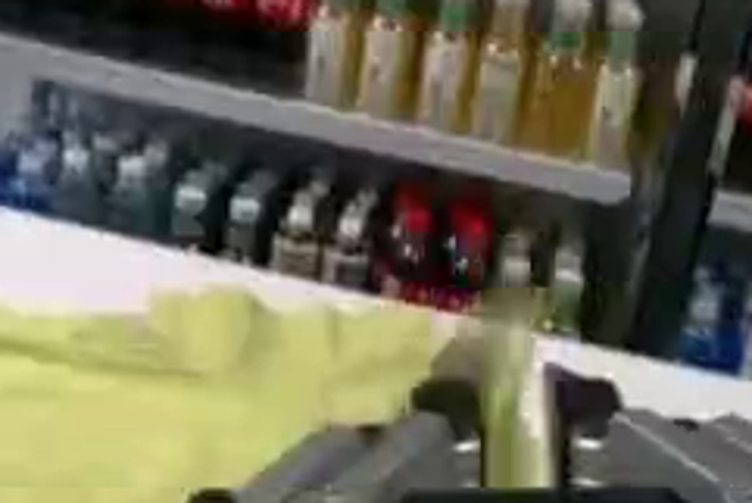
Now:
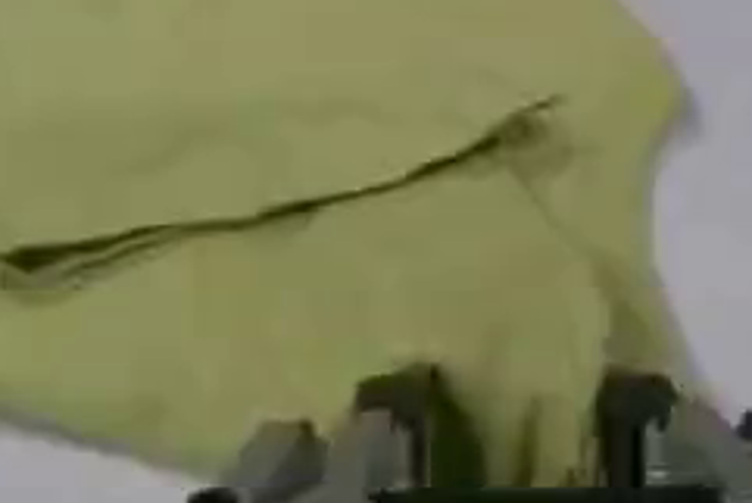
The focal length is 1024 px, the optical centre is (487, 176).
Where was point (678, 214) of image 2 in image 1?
out of view
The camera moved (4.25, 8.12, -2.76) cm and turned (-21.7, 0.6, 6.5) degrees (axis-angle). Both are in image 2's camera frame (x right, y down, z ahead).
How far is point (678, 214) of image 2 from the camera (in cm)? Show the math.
Match in image 1: out of view, so can't triangulate
Estimated depth ~ 30.5 cm
